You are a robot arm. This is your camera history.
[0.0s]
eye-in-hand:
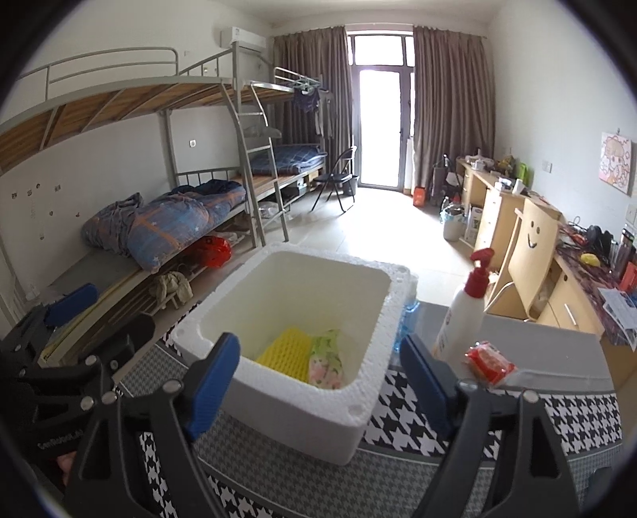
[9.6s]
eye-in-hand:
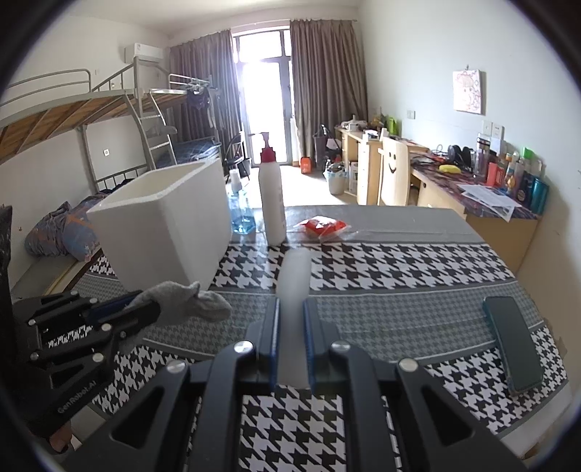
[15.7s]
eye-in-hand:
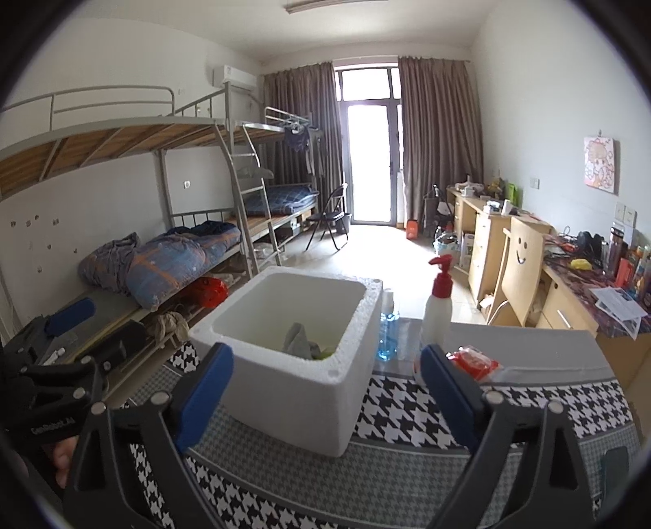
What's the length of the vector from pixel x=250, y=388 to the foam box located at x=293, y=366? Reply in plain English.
The foam box located at x=293, y=366 lies at a distance from pixel x=250, y=388 of about 69 millimeters.
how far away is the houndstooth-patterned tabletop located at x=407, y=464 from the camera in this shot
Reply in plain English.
The houndstooth-patterned tabletop located at x=407, y=464 lies at roughly 229 millimeters from the camera.
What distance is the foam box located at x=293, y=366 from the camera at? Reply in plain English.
In camera coordinates, the foam box located at x=293, y=366 has a depth of 192 millimeters.
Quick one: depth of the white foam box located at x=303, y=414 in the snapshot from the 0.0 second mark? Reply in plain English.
The z-distance from the camera to the white foam box located at x=303, y=414 in the snapshot from the 0.0 second mark is 135 millimeters.
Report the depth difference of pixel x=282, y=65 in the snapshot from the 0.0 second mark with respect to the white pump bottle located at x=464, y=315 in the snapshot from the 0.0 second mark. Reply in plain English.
From the camera, pixel x=282, y=65 in the snapshot from the 0.0 second mark is more distant than the white pump bottle located at x=464, y=315 in the snapshot from the 0.0 second mark by 2634 millimeters.
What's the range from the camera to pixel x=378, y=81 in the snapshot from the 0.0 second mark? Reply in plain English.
From the lens, pixel x=378, y=81 in the snapshot from the 0.0 second mark is about 2752 millimeters away.
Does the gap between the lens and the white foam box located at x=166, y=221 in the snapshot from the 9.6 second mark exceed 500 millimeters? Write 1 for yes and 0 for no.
0
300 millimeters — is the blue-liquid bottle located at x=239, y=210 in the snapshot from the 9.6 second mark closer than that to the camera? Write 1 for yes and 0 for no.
0
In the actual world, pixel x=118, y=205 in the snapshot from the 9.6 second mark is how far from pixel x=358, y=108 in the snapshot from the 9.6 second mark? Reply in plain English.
Measured in 3D, the distance from pixel x=118, y=205 in the snapshot from the 9.6 second mark to pixel x=358, y=108 in the snapshot from the 9.6 second mark is 3856 millimeters.
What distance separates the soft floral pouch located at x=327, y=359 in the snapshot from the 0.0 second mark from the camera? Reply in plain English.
In camera coordinates, the soft floral pouch located at x=327, y=359 in the snapshot from the 0.0 second mark has a depth of 274 millimeters.
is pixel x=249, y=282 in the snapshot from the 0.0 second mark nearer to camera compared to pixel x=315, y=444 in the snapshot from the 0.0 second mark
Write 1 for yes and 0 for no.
0
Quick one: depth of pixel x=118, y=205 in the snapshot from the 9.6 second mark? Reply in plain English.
Relative to the camera, pixel x=118, y=205 in the snapshot from the 9.6 second mark sits at a depth of 211 millimeters.
